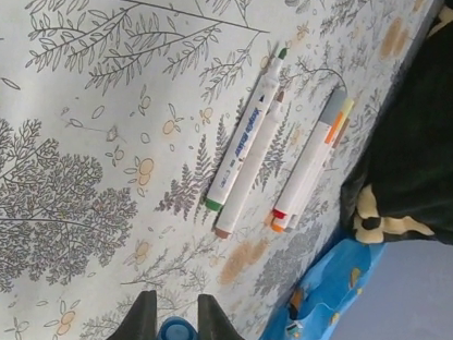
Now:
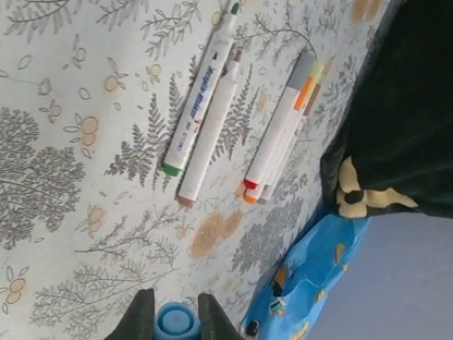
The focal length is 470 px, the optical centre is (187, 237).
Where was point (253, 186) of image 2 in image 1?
[281, 216]
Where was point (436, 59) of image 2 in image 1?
out of view
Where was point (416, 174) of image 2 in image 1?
[435, 205]
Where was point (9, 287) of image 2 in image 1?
[60, 319]
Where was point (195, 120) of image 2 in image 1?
[239, 158]
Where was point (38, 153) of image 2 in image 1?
[100, 194]
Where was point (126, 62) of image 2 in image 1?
[184, 107]
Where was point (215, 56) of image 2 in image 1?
[261, 98]
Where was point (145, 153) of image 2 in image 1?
[191, 189]
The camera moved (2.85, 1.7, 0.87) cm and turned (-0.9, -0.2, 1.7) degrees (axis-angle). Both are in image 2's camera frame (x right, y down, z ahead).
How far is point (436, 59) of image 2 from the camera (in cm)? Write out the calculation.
Match in image 1: out of view, so can't triangulate
Depth ≈ 48.1 cm
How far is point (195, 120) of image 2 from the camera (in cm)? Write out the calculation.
Match in image 1: (239, 158)
Lens distortion: small
Without the rotation = (239, 158) rotated by (0.9, 0.2, -1.7) degrees = (238, 149)
Parallax in x = 238 - 195 = 43 px
Pixels from centre = 238 - 187 = 51 px
Depth = (focal length × move right - pixels from centre × move ahead) / parallax = (470 × 2.85 - 51 × 0.87) / 43 = (1339.5 - 44.37) / 43 = 1295.13 / 43 = 30.1 cm
